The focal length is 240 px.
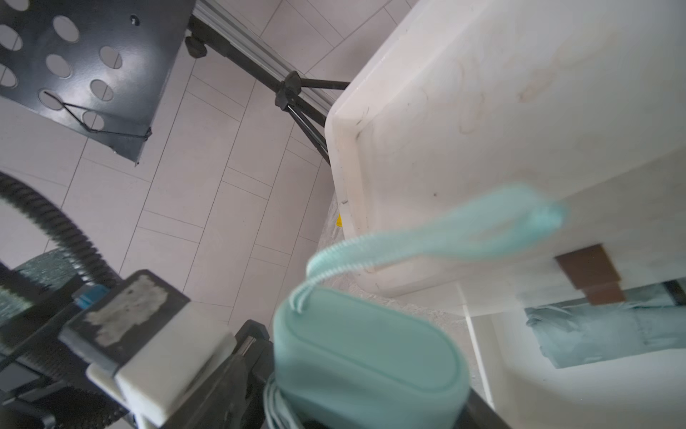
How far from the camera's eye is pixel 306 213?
0.737 meters

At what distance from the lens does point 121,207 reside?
526mm

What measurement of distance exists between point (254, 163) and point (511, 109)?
23.45 inches

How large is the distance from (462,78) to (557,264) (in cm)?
14.2

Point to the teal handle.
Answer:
(367, 356)

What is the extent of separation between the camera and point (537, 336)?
265mm

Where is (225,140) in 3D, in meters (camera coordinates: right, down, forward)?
(-0.271, -0.201, 0.605)

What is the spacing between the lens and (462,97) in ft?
0.609

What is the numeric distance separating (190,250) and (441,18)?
63.8 centimetres

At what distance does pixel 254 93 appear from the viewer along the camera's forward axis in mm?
622

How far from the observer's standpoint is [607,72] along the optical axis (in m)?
0.121

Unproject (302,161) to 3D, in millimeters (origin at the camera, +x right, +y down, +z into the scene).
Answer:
(-90, -177, 710)

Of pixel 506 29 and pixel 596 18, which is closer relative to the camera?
pixel 596 18

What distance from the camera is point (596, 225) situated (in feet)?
0.356

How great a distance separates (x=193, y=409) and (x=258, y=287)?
2.175ft

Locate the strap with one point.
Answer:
[445, 238]

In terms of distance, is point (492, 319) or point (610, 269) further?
point (492, 319)

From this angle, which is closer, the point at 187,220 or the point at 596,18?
the point at 596,18

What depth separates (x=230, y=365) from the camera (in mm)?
85
